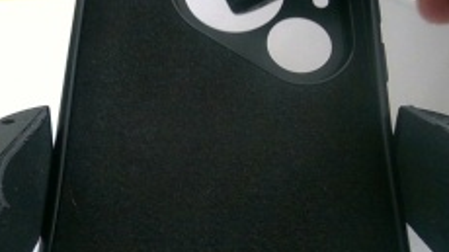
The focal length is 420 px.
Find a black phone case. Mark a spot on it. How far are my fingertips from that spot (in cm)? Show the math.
Where the fingertips would meet: at (216, 149), depth ≈ 11.2 cm
Black phone case: at (225, 241), depth ≈ 8.1 cm
Forward = object depth − fingertip depth = 8.1 − 11.2 = -3.1 cm
Right of the fingertips ≈ -0.1 cm
Down from the fingertips ≈ 1.6 cm
Distance = √(forward² + right² + down²) = √((-3.1)² + (-0.1)² + 1.6²) = 3.5 cm
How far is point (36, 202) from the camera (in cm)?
8.0
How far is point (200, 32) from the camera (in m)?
0.104
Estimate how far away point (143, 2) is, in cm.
10.8
